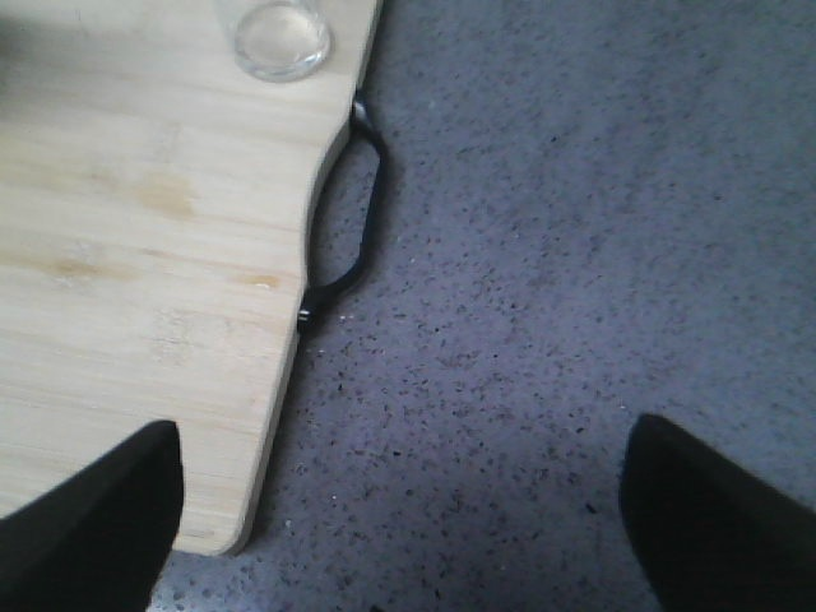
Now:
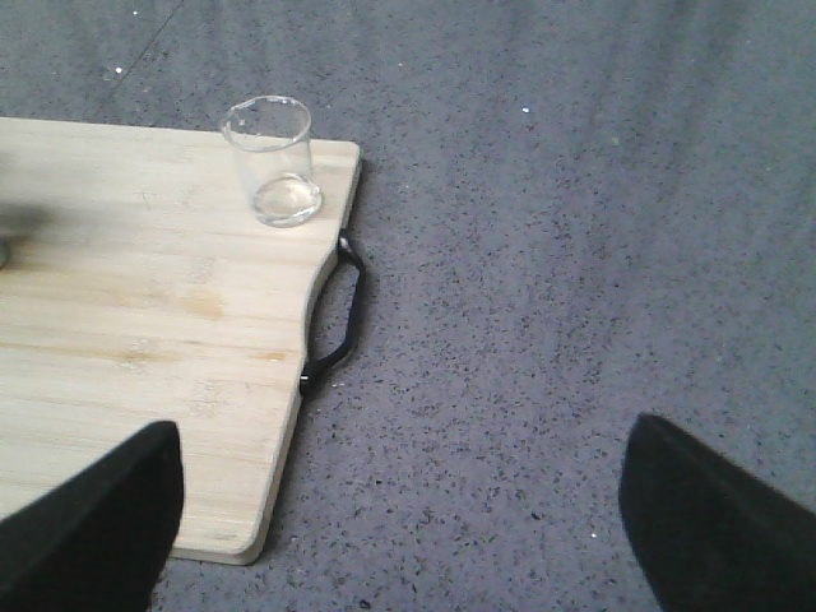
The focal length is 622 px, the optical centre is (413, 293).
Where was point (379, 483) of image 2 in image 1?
[397, 455]
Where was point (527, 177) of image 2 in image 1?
[609, 24]
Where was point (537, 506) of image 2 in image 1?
[594, 496]
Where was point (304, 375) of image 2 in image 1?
[303, 309]
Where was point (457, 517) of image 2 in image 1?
[493, 504]
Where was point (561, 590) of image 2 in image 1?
[616, 605]
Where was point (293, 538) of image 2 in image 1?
[288, 522]
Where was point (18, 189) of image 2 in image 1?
out of view
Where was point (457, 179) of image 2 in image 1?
[516, 19]
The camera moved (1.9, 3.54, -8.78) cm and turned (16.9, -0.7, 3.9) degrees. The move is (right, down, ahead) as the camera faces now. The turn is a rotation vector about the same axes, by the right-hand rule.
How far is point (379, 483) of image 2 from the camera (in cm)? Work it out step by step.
In image 1: (397, 455)
Lens distortion: small
Corrected for the turn = (397, 455) rotated by (-16.9, 0.7, -3.9) degrees = (422, 675)
Parallax in y = 675 − 483 = 192 px
Pixels from centre = 675 − 293 = 382 px
Depth = (focal length × move down − pixels from centre × move ahead) ÷ parallax = (622 × 3.54 − 382 × (-8.78)) ÷ 192 = (2201.88 − (-3353.96)) ÷ 192 = 5555.84 ÷ 192 = 28.9 cm
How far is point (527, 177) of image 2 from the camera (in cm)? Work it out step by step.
In image 1: (609, 24)
Lens distortion: small
Corrected for the turn = (609, 24) rotated by (-16.9, 0.7, -3.9) degrees = (590, 210)
Parallax in x = 590 − 527 = 63 px
Pixels from centre = 590 − 413 = 177 px
Depth = (focal length × move right − pixels from centre × move ahead) ÷ parallax = (622 × 1.9 − 177 × (-8.78)) ÷ 63 = (1181.8 − (-1554.06)) ÷ 63 = 2735.86 ÷ 63 = 43.4 cm
